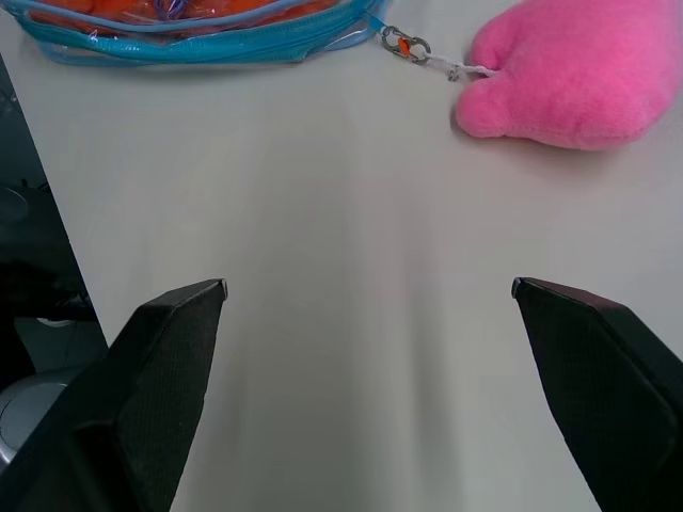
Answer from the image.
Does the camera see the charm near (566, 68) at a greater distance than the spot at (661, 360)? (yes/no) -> Yes.
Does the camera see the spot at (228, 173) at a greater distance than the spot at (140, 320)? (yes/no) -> Yes.
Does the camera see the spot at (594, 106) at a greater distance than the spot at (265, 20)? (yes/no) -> No.
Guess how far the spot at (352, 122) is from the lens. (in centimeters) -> The camera is separated from the spot at (352, 122) by 24.3 centimeters.
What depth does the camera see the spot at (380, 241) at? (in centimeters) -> The spot at (380, 241) sits 21.2 centimeters from the camera.
